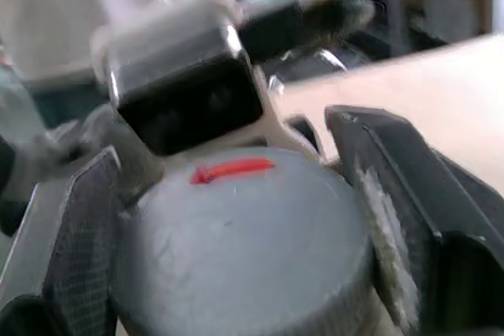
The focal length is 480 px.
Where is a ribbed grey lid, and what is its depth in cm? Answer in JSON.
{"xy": [239, 266], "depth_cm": 8.0}
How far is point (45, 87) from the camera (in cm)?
109.6
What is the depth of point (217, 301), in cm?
7.6
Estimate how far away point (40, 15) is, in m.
1.029
